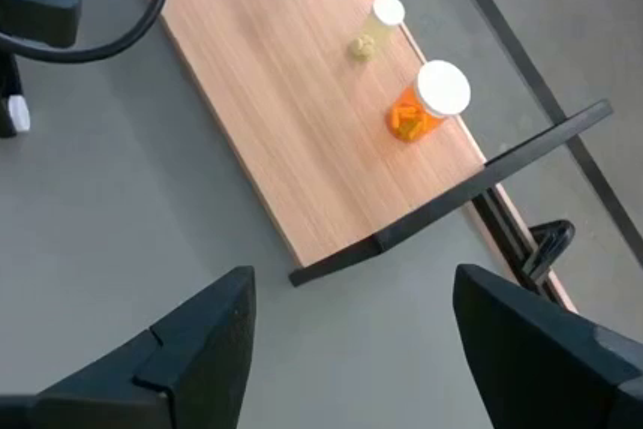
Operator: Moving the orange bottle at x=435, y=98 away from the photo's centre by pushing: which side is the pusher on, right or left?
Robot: Left.
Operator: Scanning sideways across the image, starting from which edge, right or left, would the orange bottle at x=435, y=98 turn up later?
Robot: Left.
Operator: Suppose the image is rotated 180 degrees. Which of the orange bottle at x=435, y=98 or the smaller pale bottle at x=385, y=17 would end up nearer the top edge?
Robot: The orange bottle.
